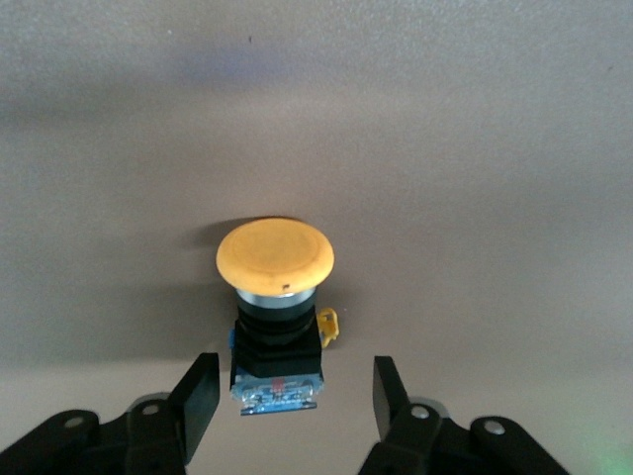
Find the distance between the surface at 264,168 and the camera.
Answer: 0.131 m
The surface at 255,238 nearer to the lens than the surface at 450,381?
Answer: yep
Going by depth from the camera, is the surface at 469,80 the nearer one relative to the surface at 172,427?
Answer: nope
depth from camera for the button seen at 277,297
Answer: 0.119 m
How much distance separates the camera from the surface at 385,279?
Answer: 0.164 m
What distance separates the surface at 566,330 from the camera?
Answer: 0.201 m
